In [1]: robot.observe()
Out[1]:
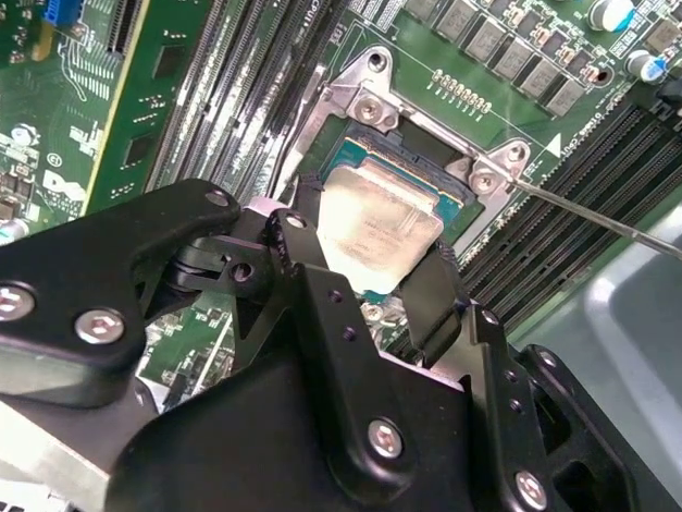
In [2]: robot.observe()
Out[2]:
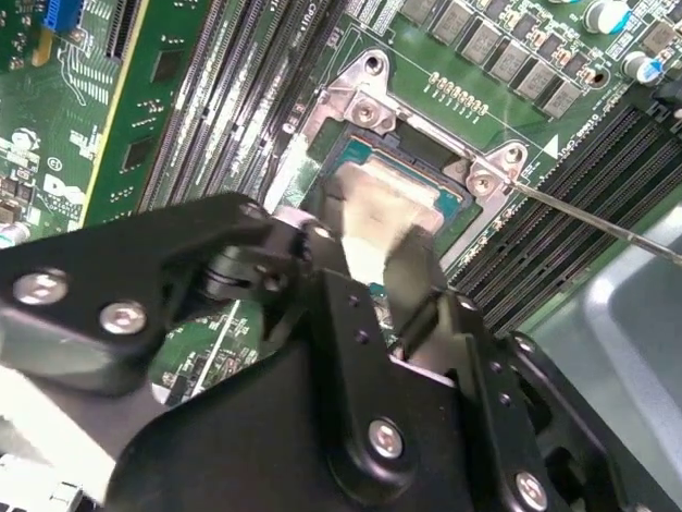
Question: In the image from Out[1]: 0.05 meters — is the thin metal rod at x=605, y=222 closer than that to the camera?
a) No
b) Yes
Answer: a)

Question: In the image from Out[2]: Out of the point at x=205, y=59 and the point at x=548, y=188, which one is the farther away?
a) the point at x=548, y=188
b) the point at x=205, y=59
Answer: a)

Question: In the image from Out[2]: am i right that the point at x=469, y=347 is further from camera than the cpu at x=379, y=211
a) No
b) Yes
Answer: a)

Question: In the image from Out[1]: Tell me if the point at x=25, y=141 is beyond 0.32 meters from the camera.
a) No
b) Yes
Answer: a)

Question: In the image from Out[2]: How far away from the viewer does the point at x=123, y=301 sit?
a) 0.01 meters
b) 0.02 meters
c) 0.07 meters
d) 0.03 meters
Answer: c)

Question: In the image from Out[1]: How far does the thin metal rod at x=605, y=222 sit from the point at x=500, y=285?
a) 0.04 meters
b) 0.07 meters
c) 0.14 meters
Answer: b)

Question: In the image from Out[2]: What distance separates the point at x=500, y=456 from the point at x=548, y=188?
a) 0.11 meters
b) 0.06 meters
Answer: a)

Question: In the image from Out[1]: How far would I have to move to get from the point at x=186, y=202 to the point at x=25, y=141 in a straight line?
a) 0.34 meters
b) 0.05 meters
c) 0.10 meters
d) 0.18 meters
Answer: c)

